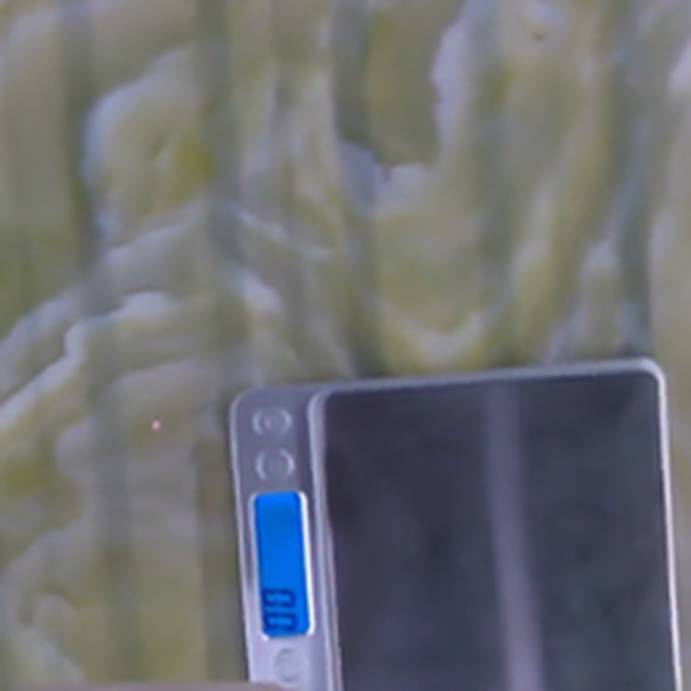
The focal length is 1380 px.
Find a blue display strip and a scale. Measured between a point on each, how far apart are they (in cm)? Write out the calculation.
Blue display strip: at (277, 508), depth ~ 41.0 cm
Scale: at (452, 499), depth ~ 40.6 cm
Difference in the image plane ~ 5.1 cm
Depth difference = 41.0 - 40.6 = 0.4 cm
Straight-line distance = sqrt(difference in the image plane**2 + depth difference**2) = sqrt(5.1**2 + 0.4**2) = 5.1 cm
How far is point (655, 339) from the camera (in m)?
0.419
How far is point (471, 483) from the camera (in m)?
0.406
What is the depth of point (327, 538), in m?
0.408
